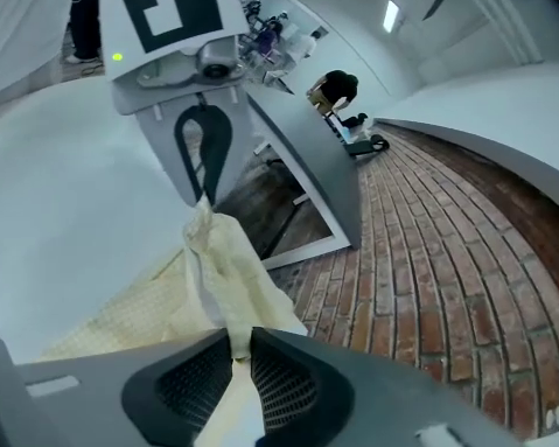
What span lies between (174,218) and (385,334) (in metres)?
0.506

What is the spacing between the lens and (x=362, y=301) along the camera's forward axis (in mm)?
495

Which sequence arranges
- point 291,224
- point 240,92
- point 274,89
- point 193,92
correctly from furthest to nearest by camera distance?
point 291,224 > point 274,89 > point 240,92 > point 193,92

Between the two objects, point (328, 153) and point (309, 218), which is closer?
point (328, 153)

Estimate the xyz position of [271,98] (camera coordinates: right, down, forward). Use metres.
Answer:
(-0.016, -0.536, 0.691)

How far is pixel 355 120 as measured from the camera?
3.240 meters

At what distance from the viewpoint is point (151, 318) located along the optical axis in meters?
0.124

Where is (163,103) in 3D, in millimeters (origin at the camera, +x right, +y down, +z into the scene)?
(-81, -94, 102)

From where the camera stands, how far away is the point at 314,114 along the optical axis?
1235 millimetres

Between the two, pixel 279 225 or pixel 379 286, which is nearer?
pixel 379 286

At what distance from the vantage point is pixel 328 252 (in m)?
0.837

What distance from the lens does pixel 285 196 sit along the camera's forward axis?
1.910 metres

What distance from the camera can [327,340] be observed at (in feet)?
1.454

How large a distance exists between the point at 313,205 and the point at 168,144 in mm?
1590

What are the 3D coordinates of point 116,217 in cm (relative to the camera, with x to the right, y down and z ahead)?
(-16.4, -1.0, 13.4)

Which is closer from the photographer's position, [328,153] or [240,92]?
[240,92]

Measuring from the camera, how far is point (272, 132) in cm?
60.2

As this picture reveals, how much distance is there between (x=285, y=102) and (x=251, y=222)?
0.867 meters

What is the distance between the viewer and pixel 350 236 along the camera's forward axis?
0.721m

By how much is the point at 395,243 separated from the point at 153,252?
72.6cm

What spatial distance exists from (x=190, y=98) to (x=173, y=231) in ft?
0.452

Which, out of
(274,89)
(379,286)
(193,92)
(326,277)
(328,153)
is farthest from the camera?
(328,153)

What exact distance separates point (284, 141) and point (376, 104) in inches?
157.49
